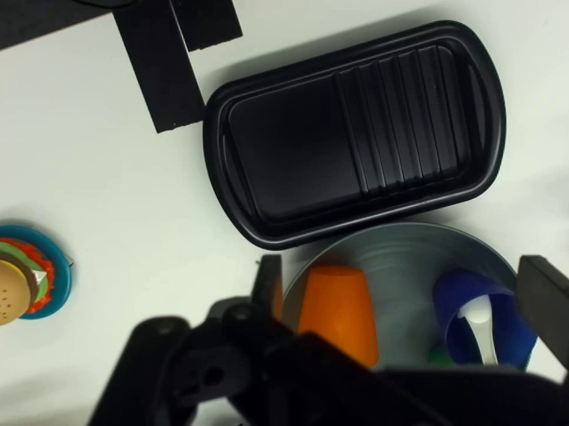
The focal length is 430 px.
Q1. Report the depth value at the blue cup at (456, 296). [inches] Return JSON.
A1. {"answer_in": 14.2}

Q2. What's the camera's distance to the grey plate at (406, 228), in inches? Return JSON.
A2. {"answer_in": 15.2}

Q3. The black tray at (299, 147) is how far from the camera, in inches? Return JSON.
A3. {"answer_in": 15.5}

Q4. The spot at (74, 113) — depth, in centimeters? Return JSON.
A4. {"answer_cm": 40.5}

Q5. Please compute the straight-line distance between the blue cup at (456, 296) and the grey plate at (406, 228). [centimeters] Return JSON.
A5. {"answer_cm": 7.2}

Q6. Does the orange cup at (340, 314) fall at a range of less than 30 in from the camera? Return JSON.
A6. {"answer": true}

